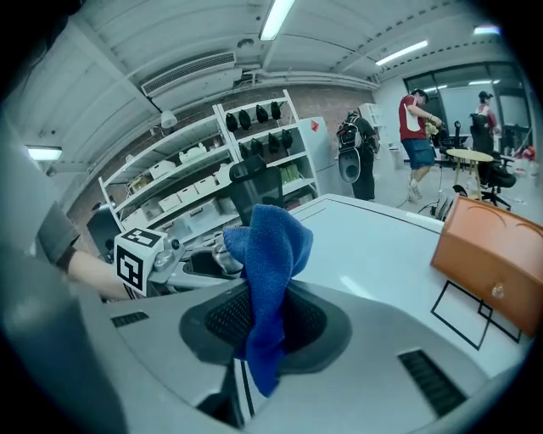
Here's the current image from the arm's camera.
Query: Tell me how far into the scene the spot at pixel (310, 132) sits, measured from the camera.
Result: 173.1 cm
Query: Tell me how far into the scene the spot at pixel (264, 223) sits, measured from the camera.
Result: 8.6 cm
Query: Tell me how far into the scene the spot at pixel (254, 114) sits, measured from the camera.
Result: 167.4 cm
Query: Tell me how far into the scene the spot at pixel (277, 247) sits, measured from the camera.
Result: 8.4 cm
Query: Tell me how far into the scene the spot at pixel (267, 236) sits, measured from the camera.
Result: 8.5 cm
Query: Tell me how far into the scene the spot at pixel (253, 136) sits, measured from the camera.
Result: 149.9 cm
